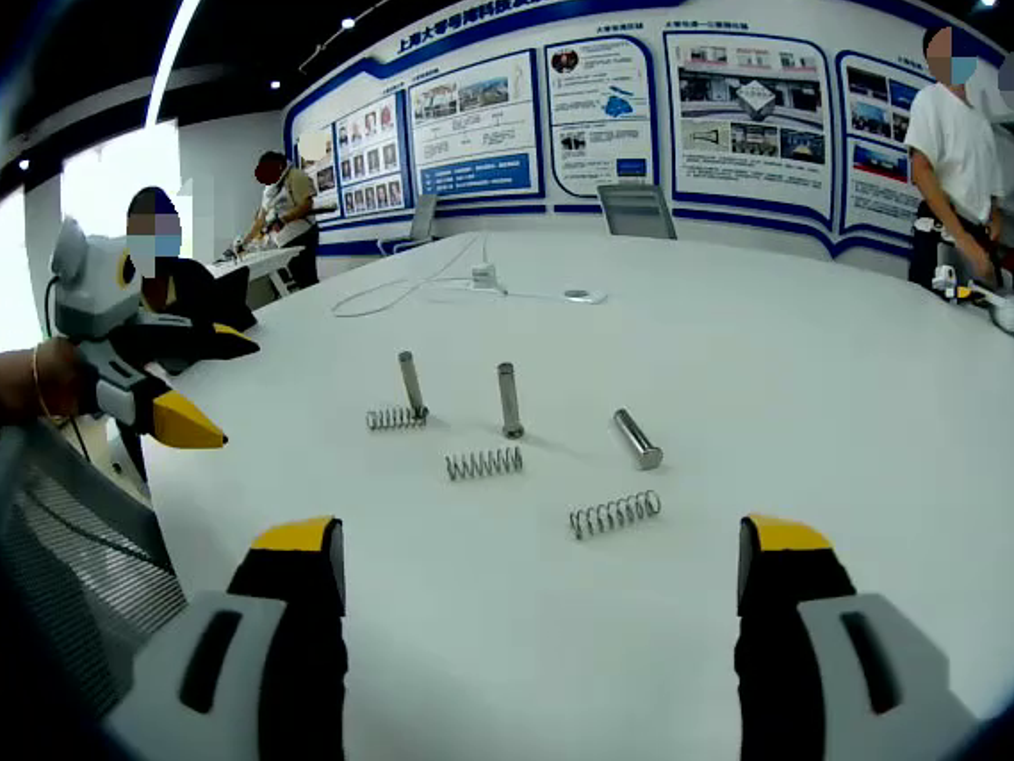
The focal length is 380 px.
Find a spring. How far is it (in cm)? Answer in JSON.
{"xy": [490, 462], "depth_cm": 24.4}
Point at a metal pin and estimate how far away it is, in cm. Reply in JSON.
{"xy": [649, 457], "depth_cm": 23.2}
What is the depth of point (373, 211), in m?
3.144
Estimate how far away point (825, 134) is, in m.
1.356
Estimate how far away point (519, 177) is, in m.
2.369
